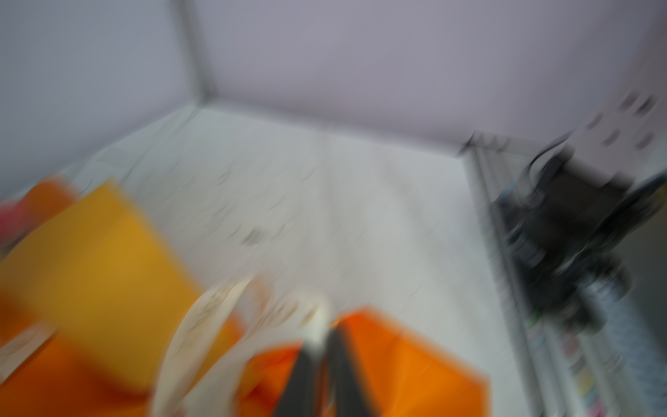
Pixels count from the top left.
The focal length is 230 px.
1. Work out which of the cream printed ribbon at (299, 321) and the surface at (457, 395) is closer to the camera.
cream printed ribbon at (299, 321)
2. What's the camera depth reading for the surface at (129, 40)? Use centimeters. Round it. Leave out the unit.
48
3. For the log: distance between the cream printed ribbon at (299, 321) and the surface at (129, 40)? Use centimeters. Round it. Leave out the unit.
66
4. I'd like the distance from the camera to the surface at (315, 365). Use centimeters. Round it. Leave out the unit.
7
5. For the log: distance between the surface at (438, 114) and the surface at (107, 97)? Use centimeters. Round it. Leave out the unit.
70
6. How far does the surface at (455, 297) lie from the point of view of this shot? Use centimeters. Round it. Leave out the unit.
28
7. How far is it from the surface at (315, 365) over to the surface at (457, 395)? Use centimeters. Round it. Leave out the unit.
15
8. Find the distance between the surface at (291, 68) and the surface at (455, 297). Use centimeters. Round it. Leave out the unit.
58
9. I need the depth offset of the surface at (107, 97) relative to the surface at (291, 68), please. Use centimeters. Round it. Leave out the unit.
-12
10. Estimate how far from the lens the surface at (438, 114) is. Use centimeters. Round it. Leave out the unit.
55
